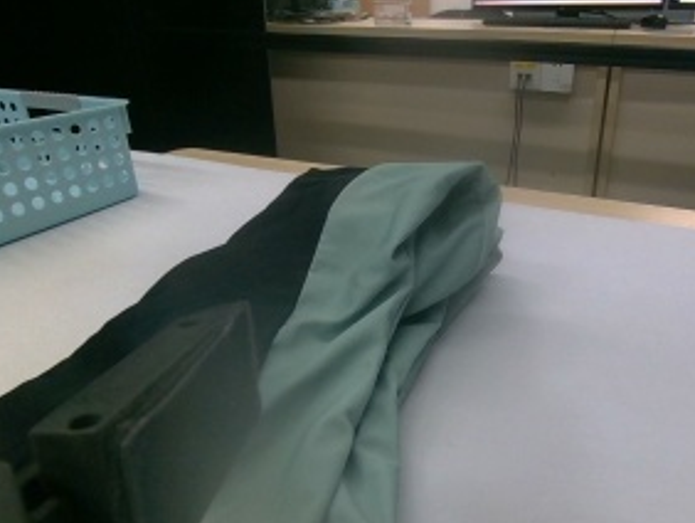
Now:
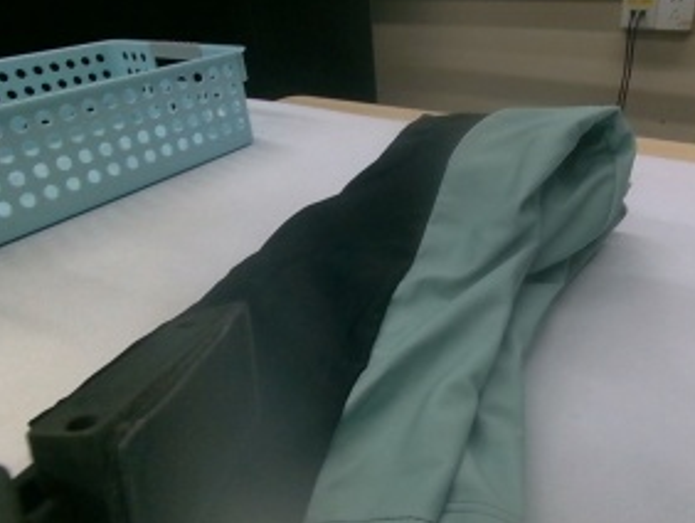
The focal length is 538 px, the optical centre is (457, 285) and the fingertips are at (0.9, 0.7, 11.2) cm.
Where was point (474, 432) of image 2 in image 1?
[349, 465]
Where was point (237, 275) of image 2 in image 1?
[111, 327]
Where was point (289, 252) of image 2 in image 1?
[169, 302]
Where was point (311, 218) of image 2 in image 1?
[194, 268]
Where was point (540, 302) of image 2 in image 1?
[418, 341]
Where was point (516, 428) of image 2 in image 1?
[391, 458]
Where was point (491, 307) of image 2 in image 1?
[366, 346]
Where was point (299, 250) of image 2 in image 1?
[180, 300]
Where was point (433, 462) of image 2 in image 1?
[309, 496]
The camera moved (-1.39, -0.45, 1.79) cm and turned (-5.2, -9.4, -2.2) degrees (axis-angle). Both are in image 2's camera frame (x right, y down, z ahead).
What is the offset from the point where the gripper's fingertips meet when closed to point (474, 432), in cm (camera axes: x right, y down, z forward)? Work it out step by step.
In image 1: (349, 465)
Lens distortion: small
Without the rotation = (349, 465) rotated by (5.2, 9.4, 2.2) degrees = (435, 407)
Parallax in x = 435 - 474 = -39 px
Pixels from centre = 435 - 457 = -22 px
Depth = (focal length × move right - pixels from centre × move ahead) / parallax = (538 × (-1.39) - (-22) × 1.79) / (-39) = (-747.82 - (-39.38)) / (-39) = -708.44 / (-39) = 18.2 cm
Right of the camera = (x - centre x) × depth / focal length = (474 - 457) × 18.2 / 538 = 0.6 cm
Down from the camera = (y - centre y) × depth / focal length = (432 - 285) × 18.2 / 538 = 5.0 cm
From the fingertips = (right, down, depth) - fingertips = (0.6, 5.0, 18.2) - (0.9, 0.7, 11.2) = (-0.3, 4.3, 7.0) cm
Between the fingers? no
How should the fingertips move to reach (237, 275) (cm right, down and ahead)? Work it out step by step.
In image 1: (111, 327)
Lens distortion: small, but the point shifts too little to triangulate reliably
Depth by eye ≈ 25.6 cm
Right of the camera = (x - centre x) × depth / focal length = (237 - 457) × 25.6 / 538 = -10.5 cm
Down from the camera = (y - centre y) × depth / focal length = (275 - 285) × 25.6 / 538 = -0.5 cm
From the fingertips = (right, down, depth) - fingertips = (-10.5, -0.5, 25.6) - (0.9, 0.7, 11.2) = (-11.4, -1.2, 14.4) cm
Between the fingers? no
